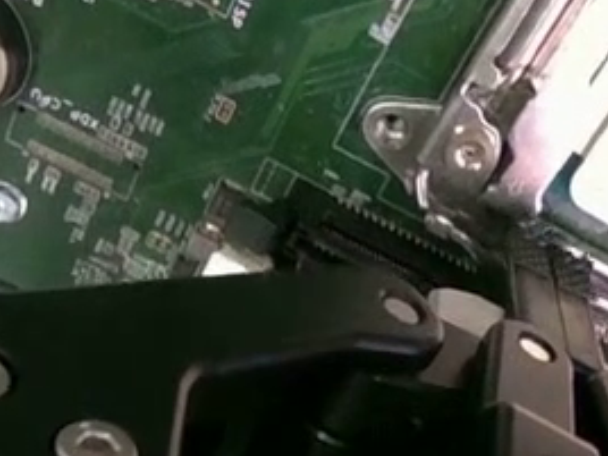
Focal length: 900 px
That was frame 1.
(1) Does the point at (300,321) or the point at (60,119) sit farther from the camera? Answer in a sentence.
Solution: The more distant is the point at (60,119).
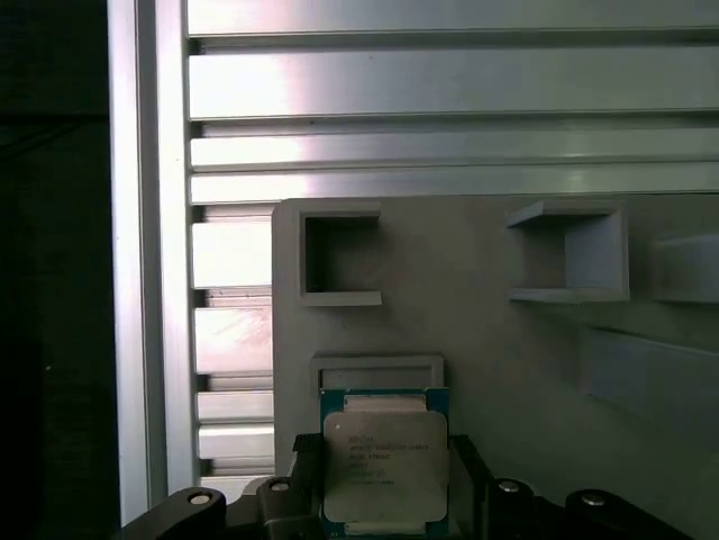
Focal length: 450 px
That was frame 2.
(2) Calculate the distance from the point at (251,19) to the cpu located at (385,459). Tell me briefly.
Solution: Roughly 0.20 m.
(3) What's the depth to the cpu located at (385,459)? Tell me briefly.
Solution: 0.15 m or so.
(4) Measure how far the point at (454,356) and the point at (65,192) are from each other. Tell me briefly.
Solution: About 1.15 m apart.
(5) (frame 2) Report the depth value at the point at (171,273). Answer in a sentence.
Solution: I'd say 0.21 m.
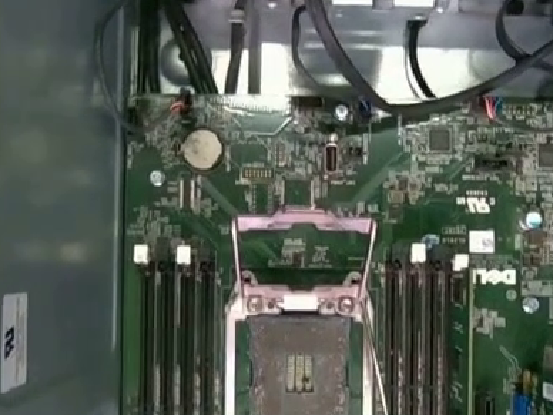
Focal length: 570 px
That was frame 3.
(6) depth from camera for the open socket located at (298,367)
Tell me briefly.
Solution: Around 0.28 m.
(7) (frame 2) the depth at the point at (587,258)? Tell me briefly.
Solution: 0.19 m, roughly.
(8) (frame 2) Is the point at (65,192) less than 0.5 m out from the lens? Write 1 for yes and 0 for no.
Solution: 0
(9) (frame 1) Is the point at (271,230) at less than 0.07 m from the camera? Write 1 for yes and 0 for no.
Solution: 0
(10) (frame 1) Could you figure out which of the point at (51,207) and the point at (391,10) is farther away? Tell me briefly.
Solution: The point at (51,207).
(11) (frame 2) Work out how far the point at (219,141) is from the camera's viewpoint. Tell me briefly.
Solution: 0.21 m from the camera.
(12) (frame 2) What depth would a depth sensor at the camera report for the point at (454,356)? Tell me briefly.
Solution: 0.20 m from the camera.
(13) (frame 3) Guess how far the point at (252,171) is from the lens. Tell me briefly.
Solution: 0.30 m.
